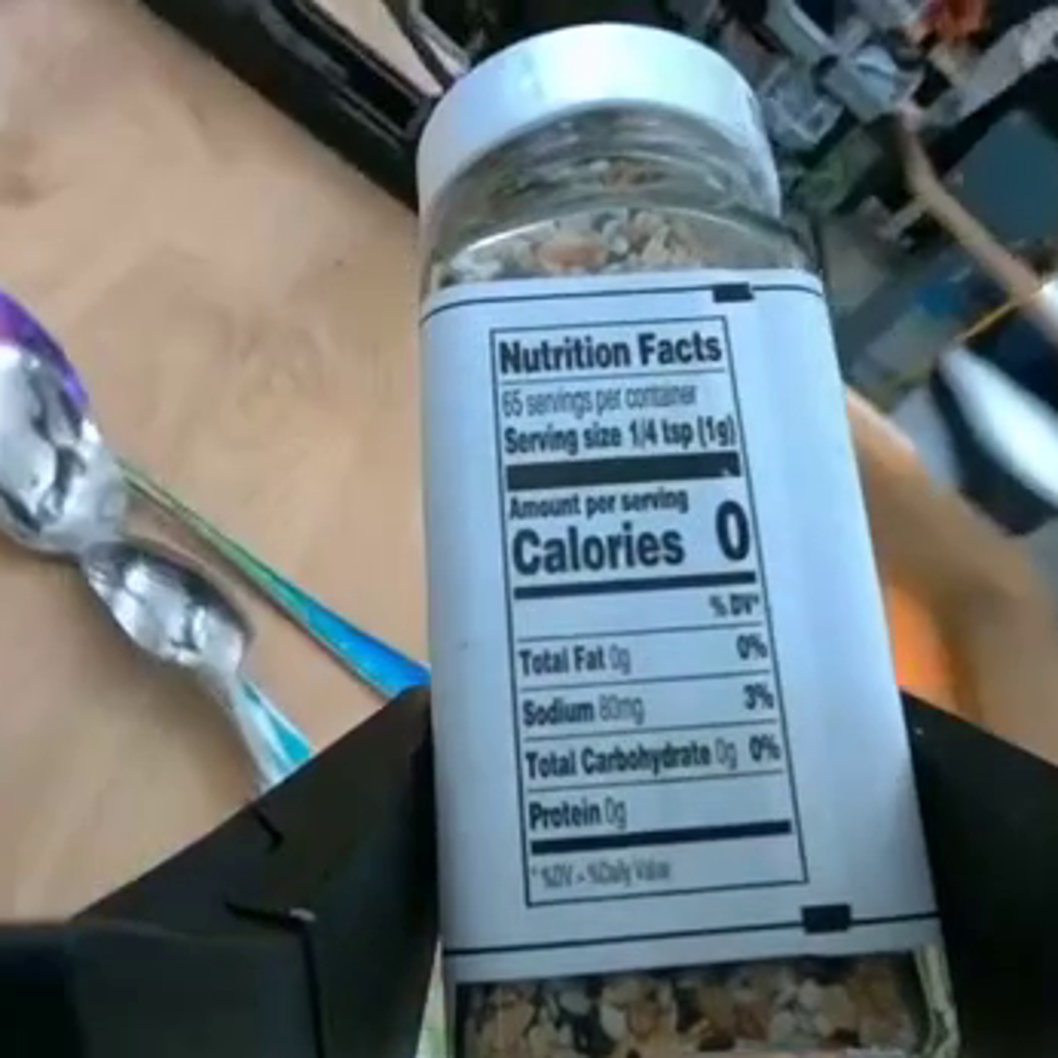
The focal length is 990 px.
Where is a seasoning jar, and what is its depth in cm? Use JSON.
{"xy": [692, 928], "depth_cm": 7.8}
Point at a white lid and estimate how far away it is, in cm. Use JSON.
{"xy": [576, 71], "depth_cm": 10.8}
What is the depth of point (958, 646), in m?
0.532
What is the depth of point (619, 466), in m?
0.090
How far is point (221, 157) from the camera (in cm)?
39.8
